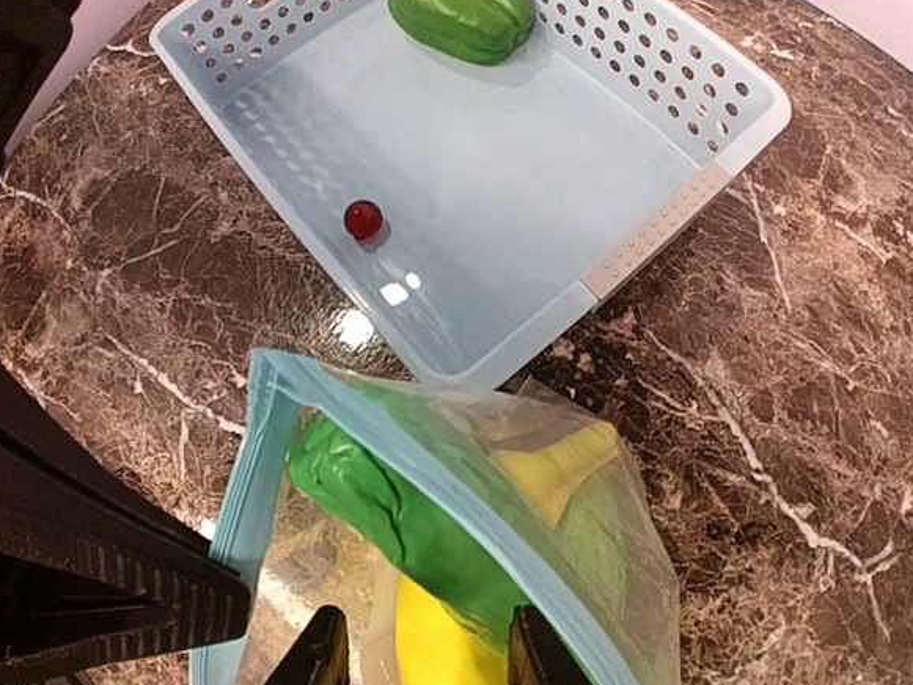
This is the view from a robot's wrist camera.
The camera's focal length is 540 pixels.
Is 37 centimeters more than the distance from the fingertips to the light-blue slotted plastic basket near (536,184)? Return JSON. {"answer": true}
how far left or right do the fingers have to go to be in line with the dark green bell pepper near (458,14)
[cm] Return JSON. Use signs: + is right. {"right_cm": 1.6}
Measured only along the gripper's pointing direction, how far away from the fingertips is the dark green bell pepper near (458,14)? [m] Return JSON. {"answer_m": 0.259}
